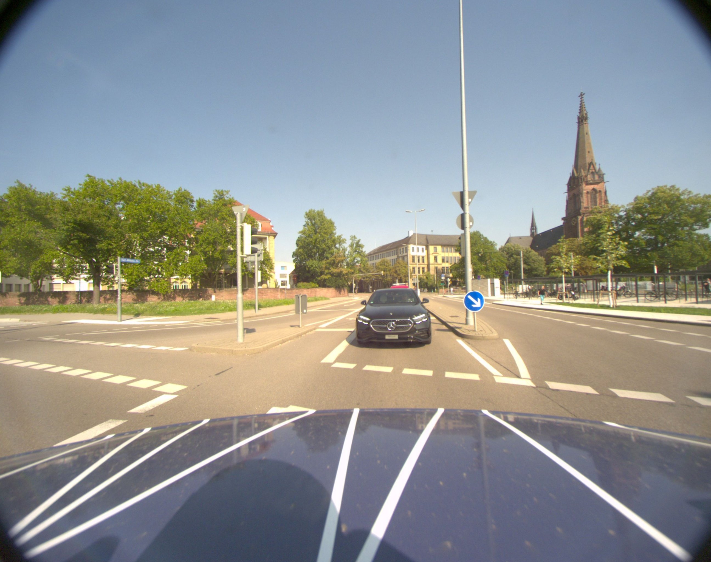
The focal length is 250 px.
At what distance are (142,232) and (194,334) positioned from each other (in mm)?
35864

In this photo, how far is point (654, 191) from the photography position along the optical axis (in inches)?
1914

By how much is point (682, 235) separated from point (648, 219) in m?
5.74

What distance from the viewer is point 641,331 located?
8.11m

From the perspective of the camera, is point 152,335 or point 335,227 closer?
point 152,335

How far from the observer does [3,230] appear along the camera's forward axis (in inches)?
1326

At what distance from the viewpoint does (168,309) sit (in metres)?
19.2

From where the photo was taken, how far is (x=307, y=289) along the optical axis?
5069cm

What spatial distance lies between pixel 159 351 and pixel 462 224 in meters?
10.0

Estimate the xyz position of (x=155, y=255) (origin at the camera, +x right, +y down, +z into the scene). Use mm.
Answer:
(-36032, -5024, 44673)

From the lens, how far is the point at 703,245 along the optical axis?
45.2 metres

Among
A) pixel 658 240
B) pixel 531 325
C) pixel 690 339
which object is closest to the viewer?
pixel 690 339

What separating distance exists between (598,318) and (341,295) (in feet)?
168

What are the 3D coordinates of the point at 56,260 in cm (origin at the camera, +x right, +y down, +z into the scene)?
(-3993, -317, 3323)

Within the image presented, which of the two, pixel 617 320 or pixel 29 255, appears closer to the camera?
pixel 617 320

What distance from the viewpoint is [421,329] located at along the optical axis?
6306 mm

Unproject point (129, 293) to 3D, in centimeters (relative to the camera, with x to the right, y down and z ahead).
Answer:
(-3511, 143, 3848)

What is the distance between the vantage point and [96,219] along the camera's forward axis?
70.1 feet

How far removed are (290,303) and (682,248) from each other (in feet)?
227

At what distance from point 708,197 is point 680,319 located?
209 ft

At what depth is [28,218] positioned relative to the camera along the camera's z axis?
108ft

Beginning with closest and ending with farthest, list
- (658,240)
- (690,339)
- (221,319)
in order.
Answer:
(690,339) → (221,319) → (658,240)

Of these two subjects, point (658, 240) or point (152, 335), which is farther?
point (658, 240)
